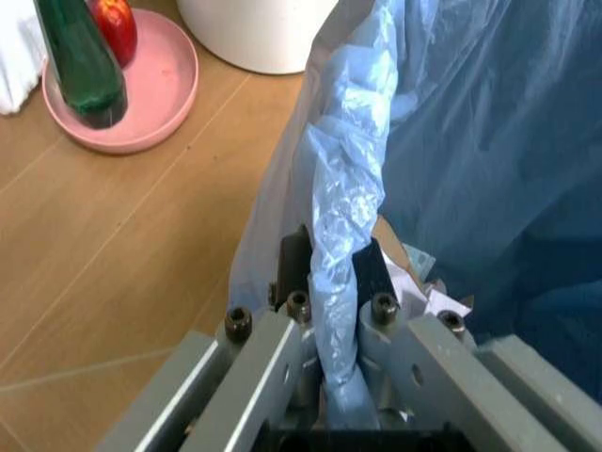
- Are the camera and the spot at pixel [444, 106] separated by more than 10 centimetres? Return a boolean.
= true
- If you measured from the camera, would the spot at pixel [183, 77] or the spot at pixel [68, 166] be closer?
= spot at pixel [68, 166]
- Compare the depth of the spot at pixel [126, 112] and the spot at pixel [447, 401]; which is closer to the camera?
= spot at pixel [447, 401]
- Is the spot at pixel [545, 252] nearer to the point the photo was taken from than the spot at pixel [62, 415]? Return a boolean.
= true
- Between the spot at pixel [183, 77] and the spot at pixel [68, 166], what's the distance in centimetres? Roughly is fine. Digits only.
= 19
- distance the spot at pixel [447, 401] and the spot at pixel [545, 252]
[centimetres] Roughly is fine. Digits only.
= 20
